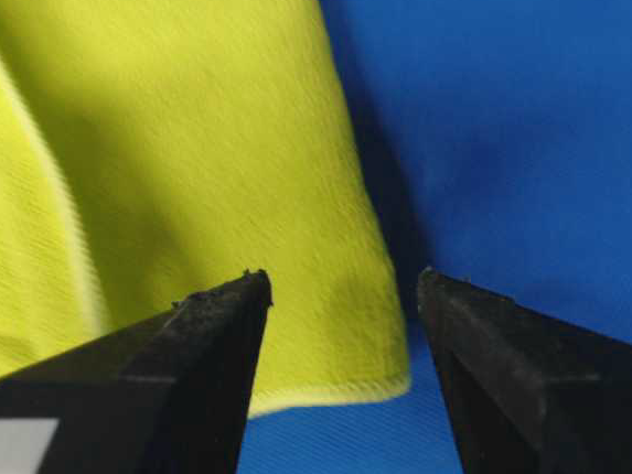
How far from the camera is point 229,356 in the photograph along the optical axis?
0.376 ft

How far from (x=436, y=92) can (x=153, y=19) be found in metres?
0.085

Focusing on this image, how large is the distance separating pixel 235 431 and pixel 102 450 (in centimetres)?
4.9

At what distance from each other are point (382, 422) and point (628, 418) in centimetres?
13.8

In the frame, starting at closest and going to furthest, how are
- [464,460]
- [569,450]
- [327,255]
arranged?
1. [569,450]
2. [464,460]
3. [327,255]

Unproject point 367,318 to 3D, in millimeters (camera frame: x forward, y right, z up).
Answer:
(196, 14, -22)

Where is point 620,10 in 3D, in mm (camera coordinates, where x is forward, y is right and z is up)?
(205, 87, 65)

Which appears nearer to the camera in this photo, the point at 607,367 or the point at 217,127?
the point at 607,367

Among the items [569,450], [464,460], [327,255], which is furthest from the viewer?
[327,255]

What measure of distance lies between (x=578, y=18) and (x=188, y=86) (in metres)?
0.113

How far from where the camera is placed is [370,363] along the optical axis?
0.641 ft

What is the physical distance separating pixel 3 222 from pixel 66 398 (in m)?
0.135

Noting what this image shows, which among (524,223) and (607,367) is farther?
(524,223)

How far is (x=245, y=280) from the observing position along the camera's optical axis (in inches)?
5.56

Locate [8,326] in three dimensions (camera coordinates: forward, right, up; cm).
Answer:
(20.2, -8.7, -2.5)

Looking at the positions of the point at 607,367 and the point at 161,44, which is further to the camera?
the point at 161,44

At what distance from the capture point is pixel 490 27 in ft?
0.679

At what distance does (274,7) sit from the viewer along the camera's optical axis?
0.674 ft

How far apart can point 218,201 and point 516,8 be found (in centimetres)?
10.2

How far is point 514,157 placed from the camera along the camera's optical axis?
20.9 centimetres

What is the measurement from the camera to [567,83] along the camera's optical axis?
0.678 ft

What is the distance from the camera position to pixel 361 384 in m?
0.195

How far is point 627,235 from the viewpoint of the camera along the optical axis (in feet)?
0.677
